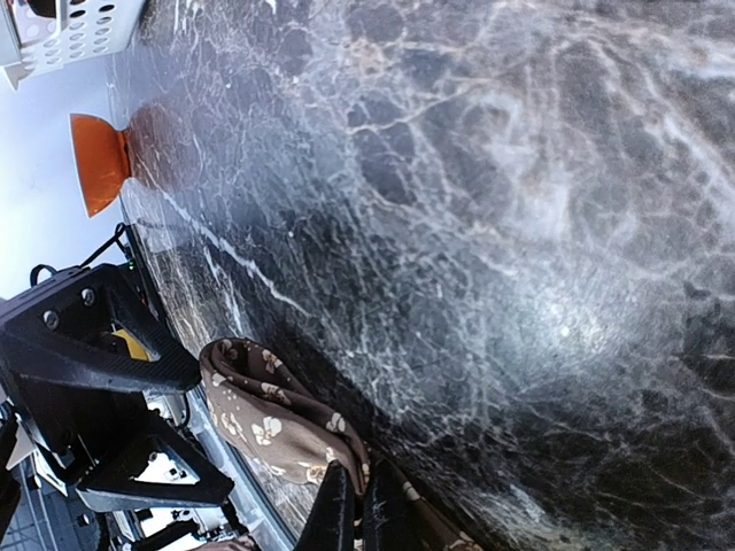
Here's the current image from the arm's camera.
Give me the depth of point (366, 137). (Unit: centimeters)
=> 6.4 cm from the camera.
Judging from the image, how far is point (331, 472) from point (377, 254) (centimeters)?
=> Straight line: 5.2 cm.
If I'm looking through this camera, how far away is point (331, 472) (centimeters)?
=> Maybe 8.3 cm.
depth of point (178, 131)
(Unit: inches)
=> I'd say 6.3 in.
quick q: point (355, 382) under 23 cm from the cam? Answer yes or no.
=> Yes
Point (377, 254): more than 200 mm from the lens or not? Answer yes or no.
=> No
